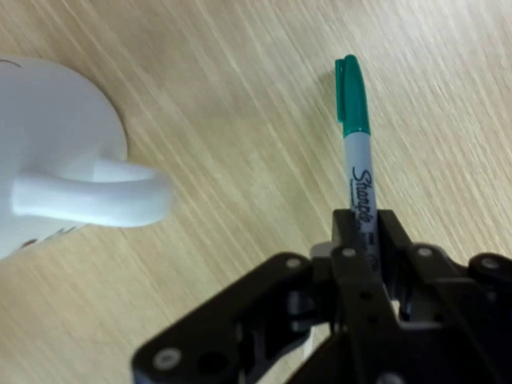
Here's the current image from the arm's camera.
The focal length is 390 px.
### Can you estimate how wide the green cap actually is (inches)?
Something like 0.6 inches.

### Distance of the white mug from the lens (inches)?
About 5.7 inches from the camera.

